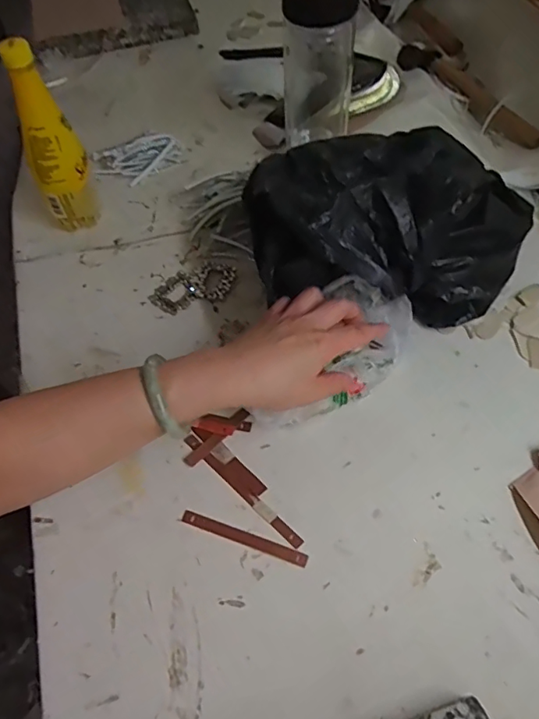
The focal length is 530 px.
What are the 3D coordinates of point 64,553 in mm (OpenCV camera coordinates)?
(-170, 161, 432)

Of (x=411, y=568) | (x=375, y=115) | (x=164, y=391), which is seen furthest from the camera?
(x=375, y=115)

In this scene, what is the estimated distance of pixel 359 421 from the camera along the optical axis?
19.31 inches

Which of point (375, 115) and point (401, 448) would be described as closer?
point (401, 448)

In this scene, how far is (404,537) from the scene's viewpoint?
436 mm

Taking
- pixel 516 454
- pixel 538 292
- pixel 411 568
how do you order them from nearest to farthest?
1. pixel 411 568
2. pixel 516 454
3. pixel 538 292

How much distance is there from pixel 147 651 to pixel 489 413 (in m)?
0.354

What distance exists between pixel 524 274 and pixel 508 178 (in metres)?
0.199

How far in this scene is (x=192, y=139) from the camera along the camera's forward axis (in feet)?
2.435

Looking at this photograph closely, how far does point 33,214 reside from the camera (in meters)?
0.650

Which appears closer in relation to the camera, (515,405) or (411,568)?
(411,568)

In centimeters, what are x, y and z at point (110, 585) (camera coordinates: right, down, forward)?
(-12.8, 18.1, 41.9)

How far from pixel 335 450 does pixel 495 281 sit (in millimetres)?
238

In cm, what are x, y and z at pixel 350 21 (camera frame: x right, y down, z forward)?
(8.6, -36.1, 57.8)

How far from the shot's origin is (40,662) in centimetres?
38.6

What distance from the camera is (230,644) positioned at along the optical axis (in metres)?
0.394

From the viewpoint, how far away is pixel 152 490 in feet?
1.514

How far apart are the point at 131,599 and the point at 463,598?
25.6 cm

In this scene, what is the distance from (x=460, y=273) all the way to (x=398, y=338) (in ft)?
0.307

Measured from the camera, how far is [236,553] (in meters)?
0.429

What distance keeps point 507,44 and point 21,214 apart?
2.468ft

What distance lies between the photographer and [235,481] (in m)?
0.467
